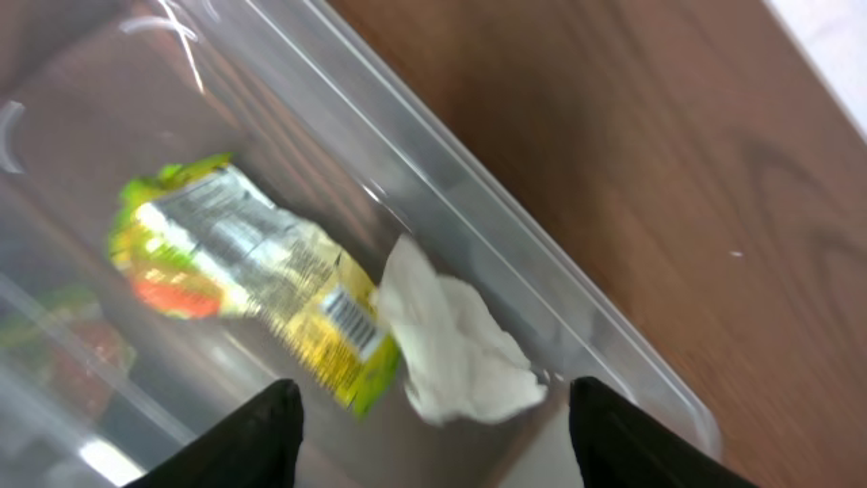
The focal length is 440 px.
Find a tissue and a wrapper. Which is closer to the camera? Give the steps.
Tissue: at (454, 354), depth ≈ 21.0 cm
Wrapper: at (244, 277), depth ≈ 17.6 cm
Compare the depths: 17.6 < 21.0
Answer: wrapper
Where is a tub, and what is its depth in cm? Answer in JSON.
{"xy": [515, 258], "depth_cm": 17.4}
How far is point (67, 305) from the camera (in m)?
0.195
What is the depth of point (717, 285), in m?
0.299
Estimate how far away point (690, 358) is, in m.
0.288
